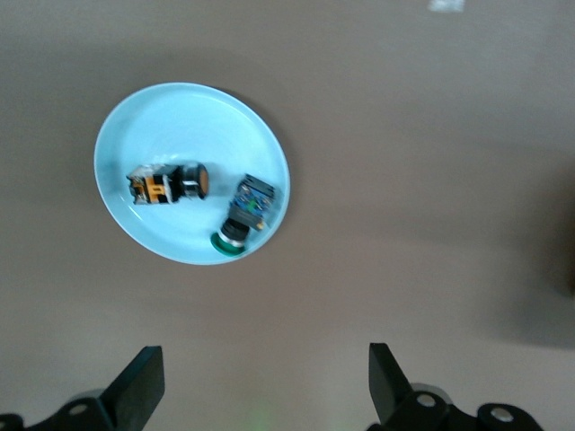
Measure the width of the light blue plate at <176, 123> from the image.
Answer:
About 18.6 cm, judging by the image.
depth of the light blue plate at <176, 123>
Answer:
It's 32.5 cm away.
